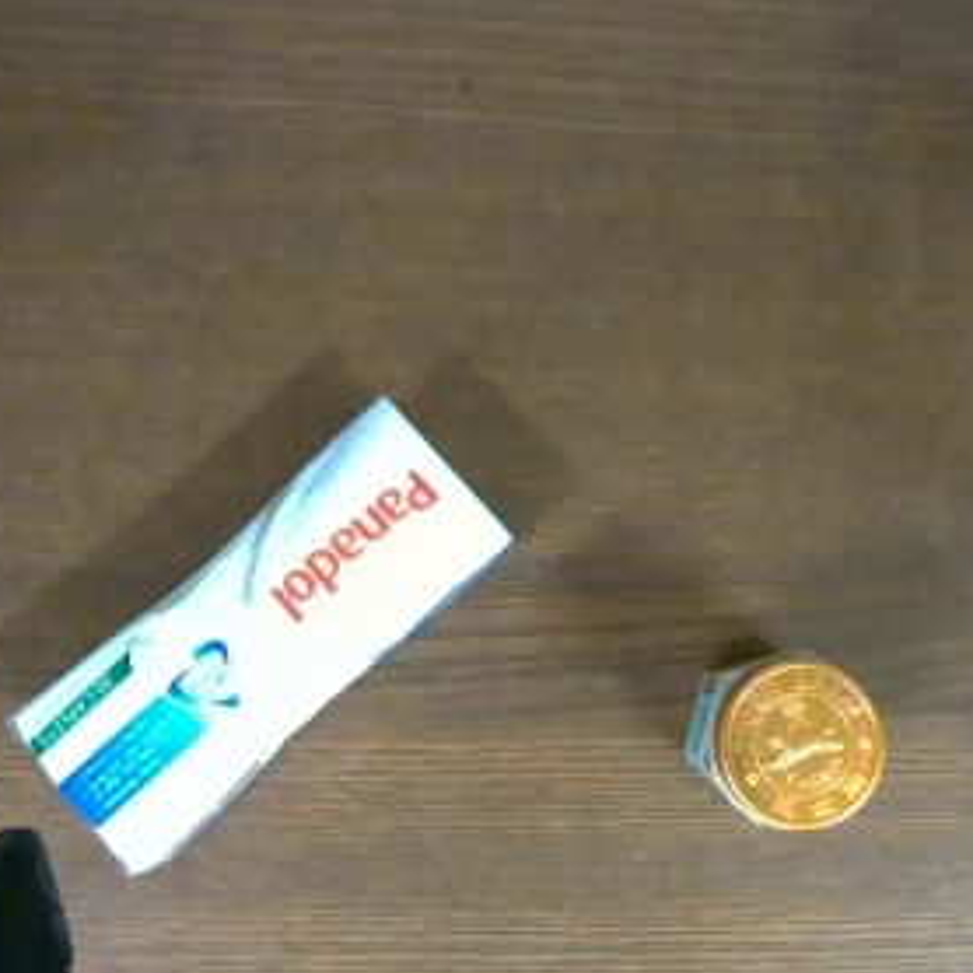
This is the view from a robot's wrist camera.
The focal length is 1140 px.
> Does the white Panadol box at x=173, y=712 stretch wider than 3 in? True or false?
False
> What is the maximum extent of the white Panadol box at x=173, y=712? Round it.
5 in
